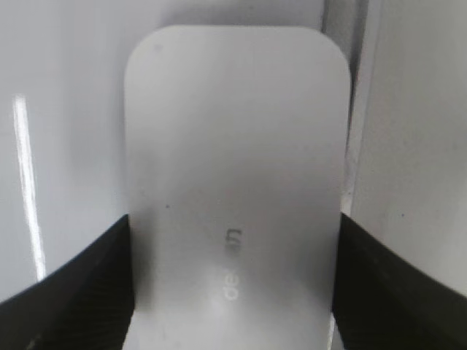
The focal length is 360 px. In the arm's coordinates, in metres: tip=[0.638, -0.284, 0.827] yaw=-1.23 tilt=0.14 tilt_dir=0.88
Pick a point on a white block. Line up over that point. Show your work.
White block: at (235, 189)
Going straight down, the gripper lands at: (231, 236)
Gap right in the picture ≈ 0.002 m
Gap up in the picture ≈ 0.024 m
Picture right, in the arm's axes = (cos(yaw), sin(yaw)) = (cos(-1.23), sin(-1.23)) = (0.334, -0.942)
Picture up, in the arm's axes = (-sin(yaw), cos(yaw)) = (0.942, 0.334)
Move = gap right × picture right + gap up × picture up = 0.002 × (0.334, -0.942) + 0.024 × (0.942, 0.334) = (0.023, 0.006) m
Goal = tip + move = (0.638, -0.284) + (0.023, 0.006) = (0.661, -0.278) m
Distance to move = √(0.023² + 0.006²) = 0.024 m
Lined up before moving (within 0.02 m)? 0.024 ≥ 0.02, so no
